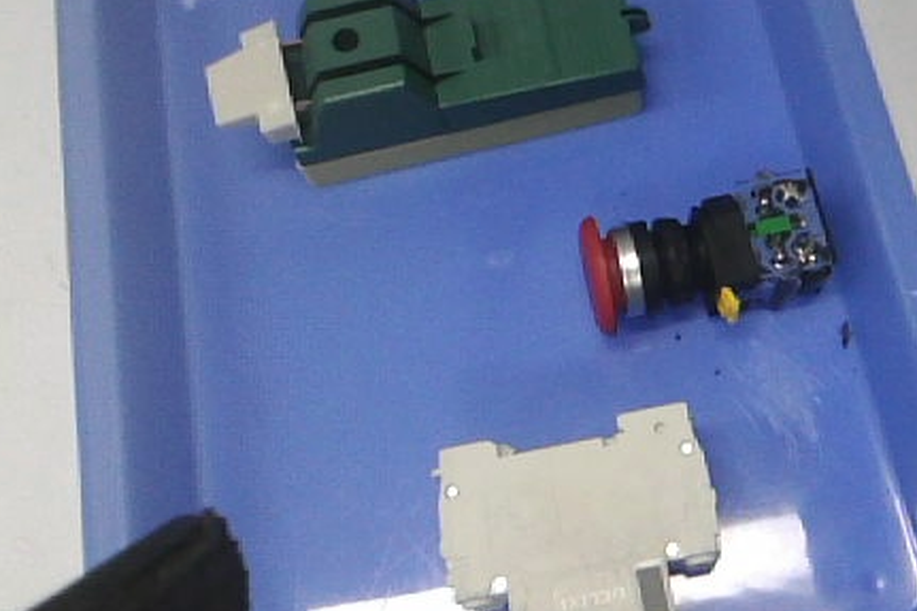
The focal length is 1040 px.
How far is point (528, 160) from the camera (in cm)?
36.2
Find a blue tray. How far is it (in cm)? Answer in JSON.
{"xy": [288, 339], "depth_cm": 34.7}
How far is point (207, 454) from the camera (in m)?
0.34
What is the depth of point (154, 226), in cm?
35.1
